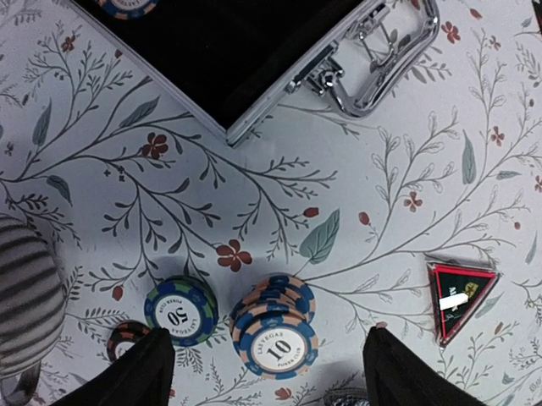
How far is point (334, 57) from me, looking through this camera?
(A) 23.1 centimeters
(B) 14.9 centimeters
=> B
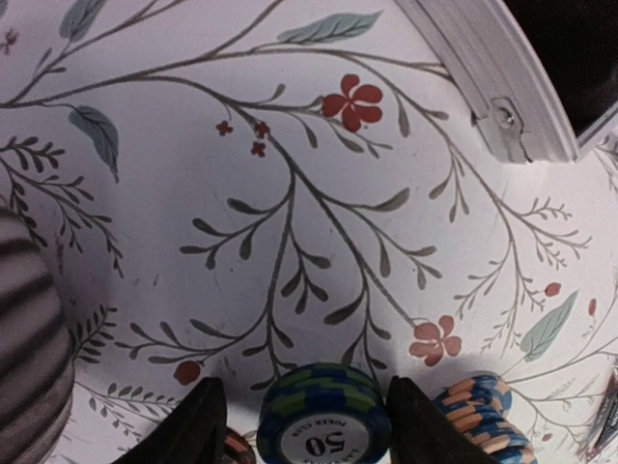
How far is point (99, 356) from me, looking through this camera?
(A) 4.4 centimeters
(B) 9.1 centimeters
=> B
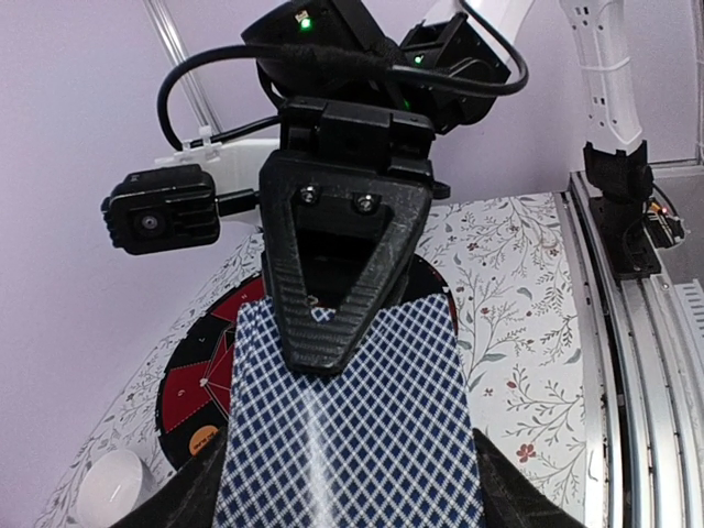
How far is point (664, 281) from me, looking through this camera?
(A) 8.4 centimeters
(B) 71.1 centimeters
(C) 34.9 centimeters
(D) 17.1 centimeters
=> C
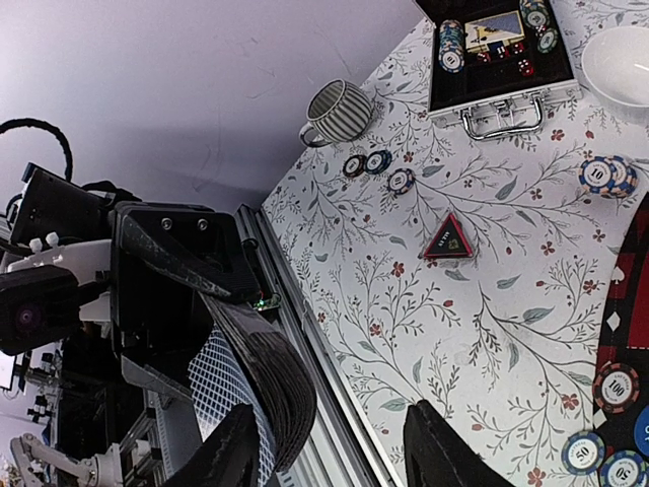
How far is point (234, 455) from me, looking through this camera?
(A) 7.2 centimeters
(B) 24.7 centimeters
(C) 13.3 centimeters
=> A
